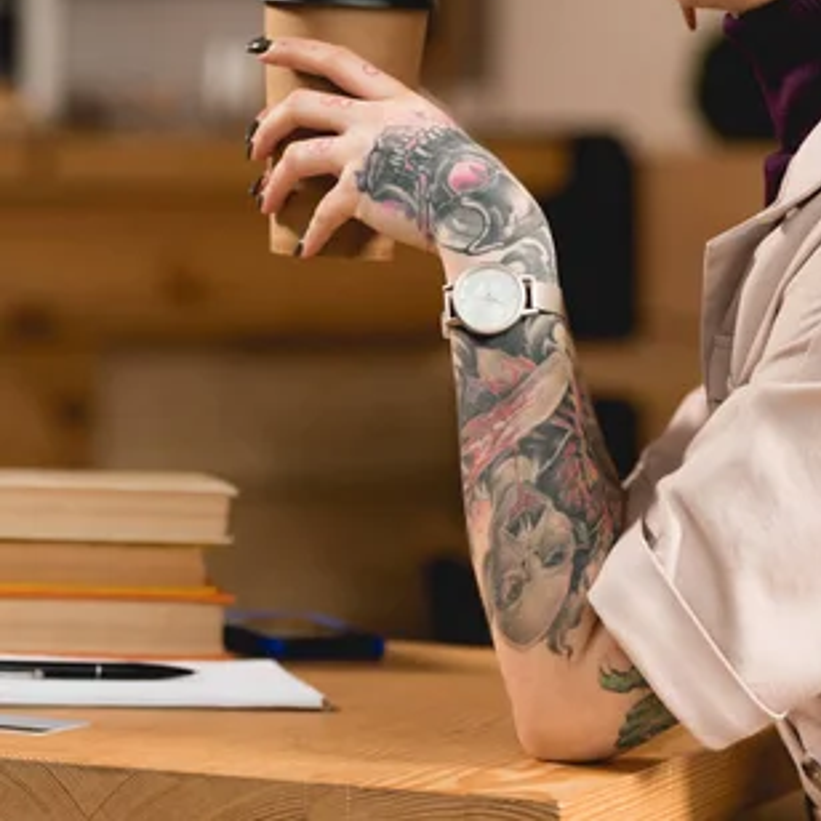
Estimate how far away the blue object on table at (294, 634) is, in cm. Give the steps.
Opposite edges: (223, 636), (385, 644)
Physical span ≈ 10.9 cm
Apparent span = sqrt((385 - 223)^2 + (644 - 636)^2) = 162 px
Focal length ≈ 2730 px
Depth = focal length * physical span / apparent span = 2730 * 10.9 / 162 = 183.7 cm
